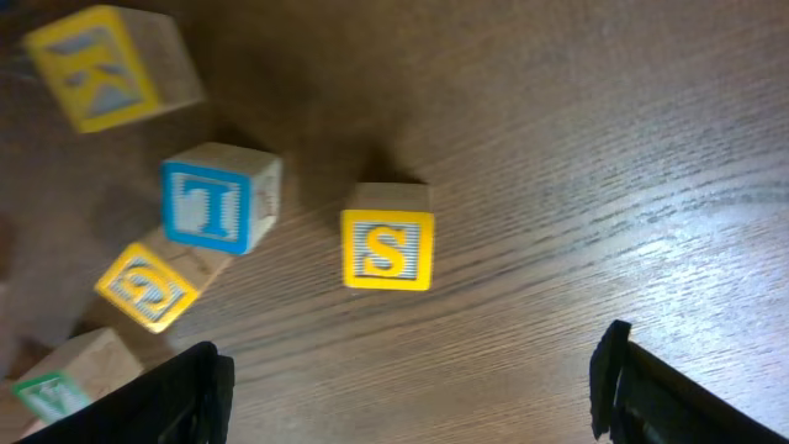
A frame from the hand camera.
### to point at the yellow block near <387, 236> how must the gripper move in left right and up down
Report lengths in cm.
left 0.1 centimeters, up 0.8 centimeters

### How far away does the yellow block near <387, 236> sit from the point where this was shot (cm)?
13.9 centimeters

